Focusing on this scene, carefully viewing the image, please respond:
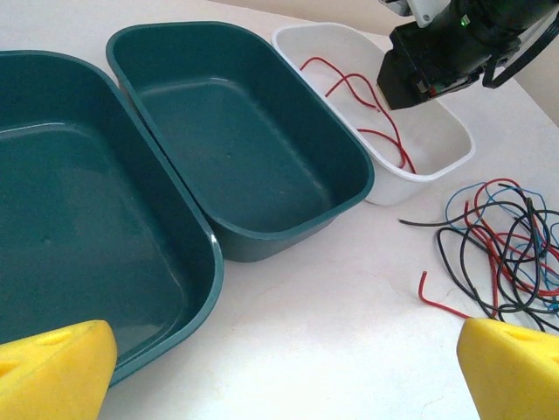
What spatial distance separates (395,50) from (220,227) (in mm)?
228

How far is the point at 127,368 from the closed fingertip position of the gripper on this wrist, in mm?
109

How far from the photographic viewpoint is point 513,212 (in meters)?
0.44

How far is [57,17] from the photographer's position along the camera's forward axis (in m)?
0.38

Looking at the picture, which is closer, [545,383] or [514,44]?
[545,383]

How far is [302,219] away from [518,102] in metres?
0.57

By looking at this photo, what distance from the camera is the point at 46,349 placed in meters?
0.07

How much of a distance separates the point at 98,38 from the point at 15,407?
0.42 metres

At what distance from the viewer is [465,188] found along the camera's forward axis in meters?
0.43

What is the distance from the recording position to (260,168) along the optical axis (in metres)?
0.34

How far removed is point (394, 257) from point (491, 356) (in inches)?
10.32

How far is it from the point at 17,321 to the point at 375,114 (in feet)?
1.42

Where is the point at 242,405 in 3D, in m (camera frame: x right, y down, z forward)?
(-0.025, 0.128, 0.223)

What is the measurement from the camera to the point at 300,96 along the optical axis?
1.127ft

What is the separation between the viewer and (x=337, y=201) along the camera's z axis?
33.3 cm

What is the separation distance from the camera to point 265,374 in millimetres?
239

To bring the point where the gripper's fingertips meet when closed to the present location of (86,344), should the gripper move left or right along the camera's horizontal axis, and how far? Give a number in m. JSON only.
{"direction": "left", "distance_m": 0.048}

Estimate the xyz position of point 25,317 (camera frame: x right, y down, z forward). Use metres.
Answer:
(-0.158, 0.067, 0.211)

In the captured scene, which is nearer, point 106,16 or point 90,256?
point 90,256

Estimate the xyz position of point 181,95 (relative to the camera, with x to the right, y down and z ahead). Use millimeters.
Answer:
(-105, -121, 364)

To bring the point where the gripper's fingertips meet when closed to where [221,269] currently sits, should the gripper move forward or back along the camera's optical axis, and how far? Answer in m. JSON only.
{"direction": "forward", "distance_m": 0.109}

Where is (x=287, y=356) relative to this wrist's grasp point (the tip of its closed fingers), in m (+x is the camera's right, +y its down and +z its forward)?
(0.004, 0.072, 0.157)

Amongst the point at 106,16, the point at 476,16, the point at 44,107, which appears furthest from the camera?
the point at 106,16

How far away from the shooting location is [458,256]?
1.187 ft

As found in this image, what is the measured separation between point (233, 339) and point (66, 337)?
6.98 inches

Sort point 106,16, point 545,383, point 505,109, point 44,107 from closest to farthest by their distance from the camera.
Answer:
1. point 545,383
2. point 44,107
3. point 106,16
4. point 505,109
